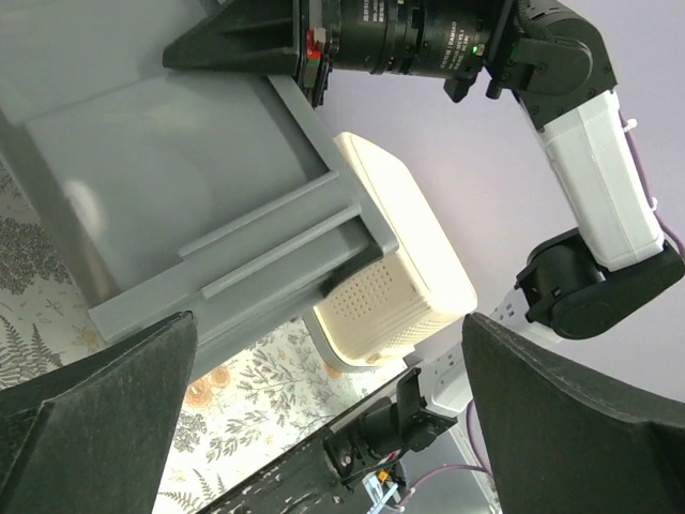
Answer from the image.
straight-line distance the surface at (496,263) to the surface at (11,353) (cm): 77.6
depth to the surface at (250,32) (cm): 27.3
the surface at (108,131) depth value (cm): 24.9
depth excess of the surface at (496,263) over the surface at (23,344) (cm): 49.9
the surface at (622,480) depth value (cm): 6.8
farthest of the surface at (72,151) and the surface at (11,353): surface at (11,353)
